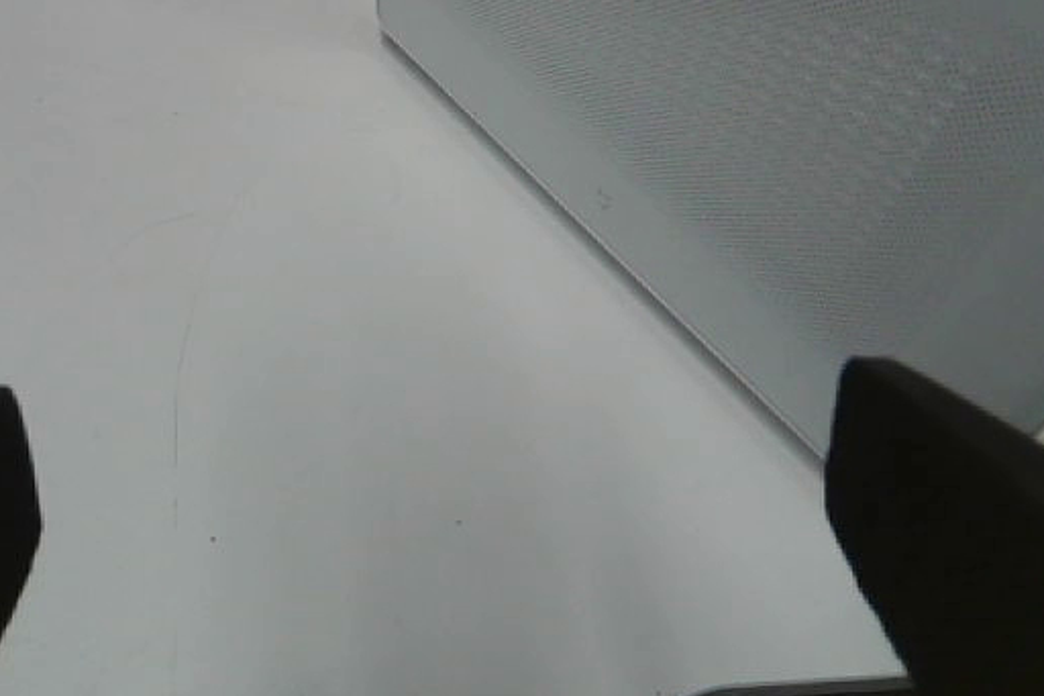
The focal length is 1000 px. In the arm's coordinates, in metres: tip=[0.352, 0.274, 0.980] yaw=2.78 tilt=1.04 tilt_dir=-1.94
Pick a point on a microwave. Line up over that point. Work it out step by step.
Microwave: at (767, 13)
Spot straight below the gripper: below the picture
Gap right in the picture ~ 0.112 m
Gap up in the picture ~ 0.205 m
Picture right, in the arm's axes = (cos(yaw), sin(yaw)) = (cos(2.78), sin(2.78)) = (-0.935, 0.354)
Picture up, in the arm's axes = (-sin(yaw), cos(yaw)) = (-0.354, -0.935)
Move = gap right * picture right + gap up * picture up = 0.112 * (-0.935, 0.354) + 0.205 * (-0.354, -0.935) = (-0.177, -0.152) m
Target = tip + move = (0.352, 0.274) + (-0.177, -0.152) = (0.175, 0.122) m
Length of the move = sqrt((-0.177)**2 + (-0.152)**2) = 0.233 m
Lined up to begin with (within 0.02 m)? 0.233 >= 0.02, so no
